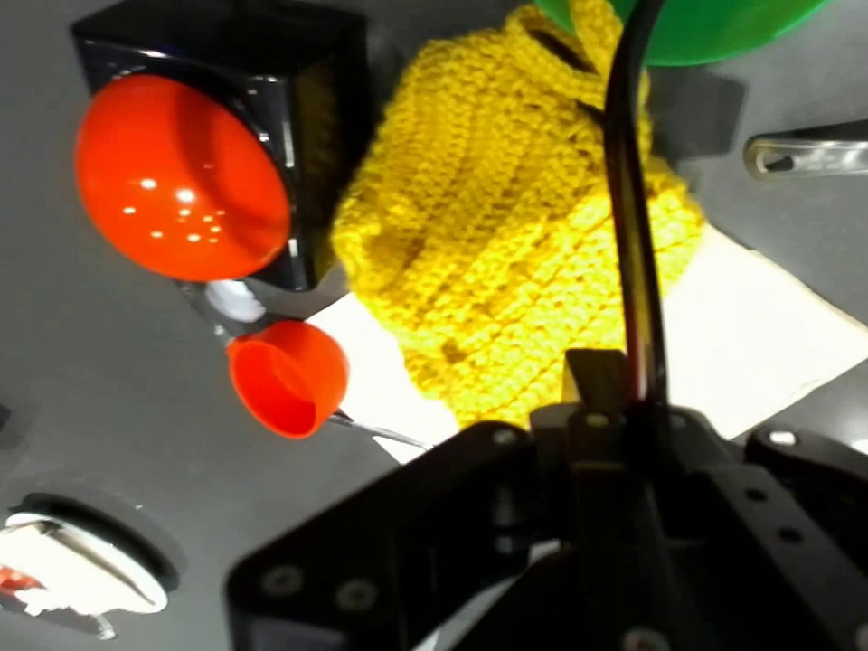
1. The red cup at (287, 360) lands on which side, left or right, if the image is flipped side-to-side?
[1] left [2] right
[2]
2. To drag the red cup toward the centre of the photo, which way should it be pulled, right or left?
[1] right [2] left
[1]
